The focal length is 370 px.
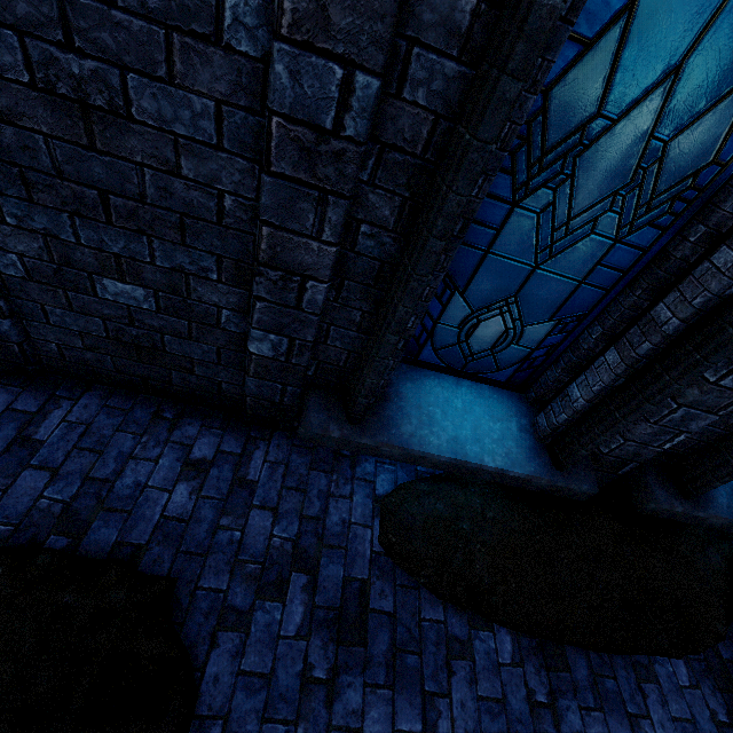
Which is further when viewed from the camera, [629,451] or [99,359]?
[629,451]

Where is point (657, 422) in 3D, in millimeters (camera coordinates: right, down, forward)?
(2209, 421, 2777)

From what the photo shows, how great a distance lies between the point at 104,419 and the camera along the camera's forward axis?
282 cm

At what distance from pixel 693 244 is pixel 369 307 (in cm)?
194

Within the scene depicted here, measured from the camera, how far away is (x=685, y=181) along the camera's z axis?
2016 millimetres

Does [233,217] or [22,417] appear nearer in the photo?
[233,217]

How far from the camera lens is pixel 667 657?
112 inches

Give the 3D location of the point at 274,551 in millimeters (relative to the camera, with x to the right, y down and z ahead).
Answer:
(-642, 1287, 2551)

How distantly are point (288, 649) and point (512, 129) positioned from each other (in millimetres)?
2982

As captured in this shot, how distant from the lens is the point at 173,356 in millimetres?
2701

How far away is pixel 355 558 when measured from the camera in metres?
2.67

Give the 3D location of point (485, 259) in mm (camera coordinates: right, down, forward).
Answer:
(783, -708, 2422)

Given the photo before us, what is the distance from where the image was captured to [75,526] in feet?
7.62

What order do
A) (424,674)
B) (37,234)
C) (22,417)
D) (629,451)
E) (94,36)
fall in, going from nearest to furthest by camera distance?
(94,36)
(37,234)
(424,674)
(22,417)
(629,451)

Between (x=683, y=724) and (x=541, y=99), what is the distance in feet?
13.5

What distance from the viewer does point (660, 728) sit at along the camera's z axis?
2.50 metres

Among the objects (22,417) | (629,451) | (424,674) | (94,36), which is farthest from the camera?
(629,451)

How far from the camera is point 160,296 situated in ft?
7.57

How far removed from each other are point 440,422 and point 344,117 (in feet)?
7.05

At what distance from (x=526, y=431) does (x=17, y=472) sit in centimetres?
373

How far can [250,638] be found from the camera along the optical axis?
2.20 metres

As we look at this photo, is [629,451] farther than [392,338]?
Yes

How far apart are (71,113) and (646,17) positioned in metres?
2.54
